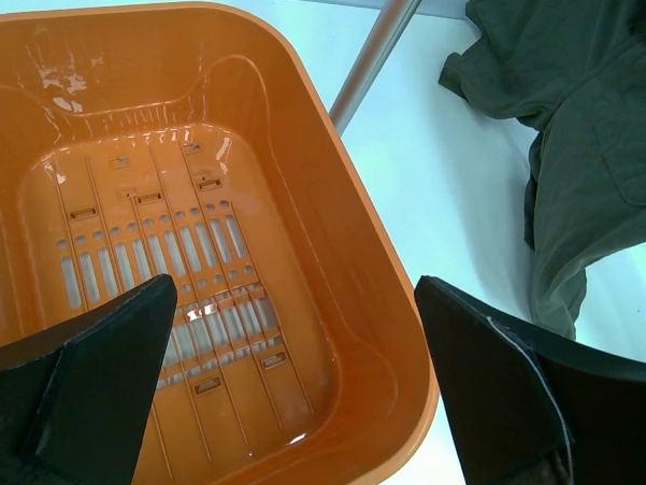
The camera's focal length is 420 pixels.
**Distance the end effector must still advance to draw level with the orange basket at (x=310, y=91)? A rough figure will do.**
0.23 metres

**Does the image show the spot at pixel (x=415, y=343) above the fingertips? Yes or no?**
no

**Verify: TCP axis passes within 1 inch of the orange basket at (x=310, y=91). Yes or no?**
no

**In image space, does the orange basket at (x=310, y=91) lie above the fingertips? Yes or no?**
yes

